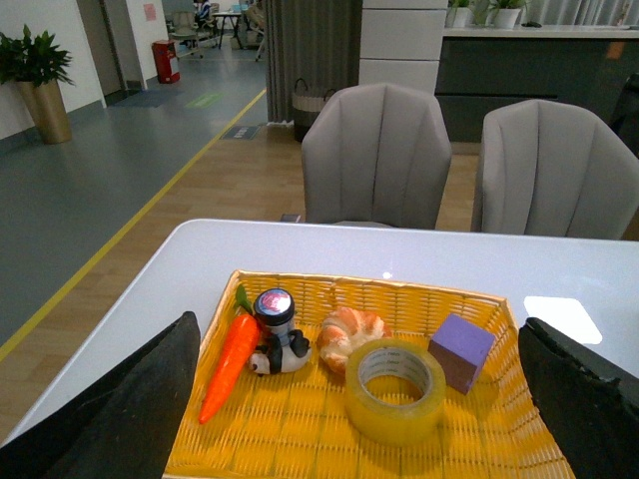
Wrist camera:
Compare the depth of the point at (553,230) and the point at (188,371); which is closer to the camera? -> the point at (188,371)
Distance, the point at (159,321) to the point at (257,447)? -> approximately 10.6 inches
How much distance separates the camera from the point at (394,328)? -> approximately 21.8 inches
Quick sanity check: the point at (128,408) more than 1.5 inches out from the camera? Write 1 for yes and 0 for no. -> 1
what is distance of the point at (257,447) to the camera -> approximately 16.2 inches
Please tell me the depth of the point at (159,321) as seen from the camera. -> approximately 23.4 inches
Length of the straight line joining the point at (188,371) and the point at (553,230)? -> approximately 45.3 inches
